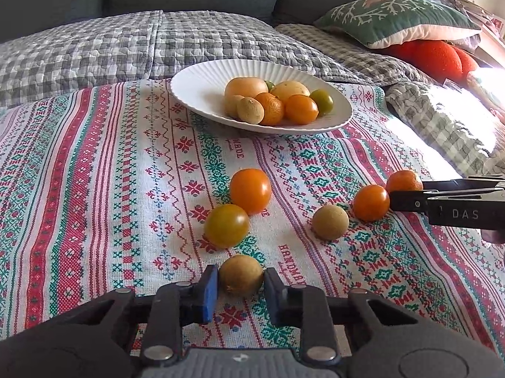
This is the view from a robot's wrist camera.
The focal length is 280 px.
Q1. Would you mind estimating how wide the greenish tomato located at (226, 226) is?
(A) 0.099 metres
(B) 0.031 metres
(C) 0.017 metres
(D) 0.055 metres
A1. (B)

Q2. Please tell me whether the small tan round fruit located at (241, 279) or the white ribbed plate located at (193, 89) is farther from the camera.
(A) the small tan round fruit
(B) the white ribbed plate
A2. (B)

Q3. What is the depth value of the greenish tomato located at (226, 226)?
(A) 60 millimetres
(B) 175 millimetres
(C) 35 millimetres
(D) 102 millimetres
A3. (B)

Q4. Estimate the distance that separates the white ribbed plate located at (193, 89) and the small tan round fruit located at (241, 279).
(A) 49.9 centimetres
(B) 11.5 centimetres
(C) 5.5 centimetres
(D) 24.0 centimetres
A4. (D)

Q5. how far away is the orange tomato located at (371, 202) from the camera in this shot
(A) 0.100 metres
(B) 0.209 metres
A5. (B)

